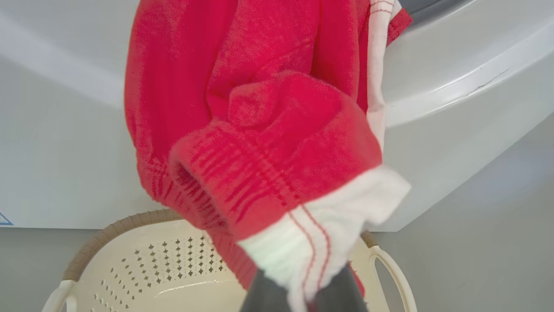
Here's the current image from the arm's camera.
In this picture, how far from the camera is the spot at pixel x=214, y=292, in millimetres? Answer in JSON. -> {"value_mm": 377}
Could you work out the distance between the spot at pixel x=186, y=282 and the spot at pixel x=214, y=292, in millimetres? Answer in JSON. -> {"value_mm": 36}
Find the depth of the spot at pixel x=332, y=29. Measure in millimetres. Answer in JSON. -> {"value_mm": 136}
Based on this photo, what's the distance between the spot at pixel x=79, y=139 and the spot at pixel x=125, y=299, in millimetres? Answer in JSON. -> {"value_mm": 196}
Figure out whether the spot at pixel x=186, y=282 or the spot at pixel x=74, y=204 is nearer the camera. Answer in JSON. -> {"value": "spot at pixel x=74, y=204"}
